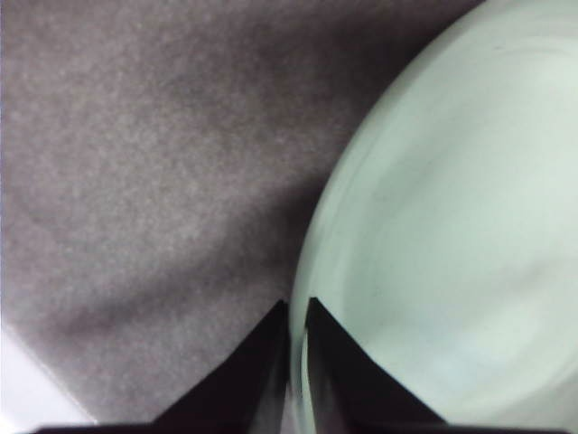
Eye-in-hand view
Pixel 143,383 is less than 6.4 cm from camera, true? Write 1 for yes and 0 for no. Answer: 0
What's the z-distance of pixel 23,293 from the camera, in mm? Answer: 120 mm
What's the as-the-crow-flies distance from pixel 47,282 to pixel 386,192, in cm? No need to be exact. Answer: 11 cm
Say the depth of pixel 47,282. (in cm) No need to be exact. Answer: 12 cm
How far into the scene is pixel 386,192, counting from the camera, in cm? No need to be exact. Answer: 13 cm
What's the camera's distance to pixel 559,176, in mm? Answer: 150 mm
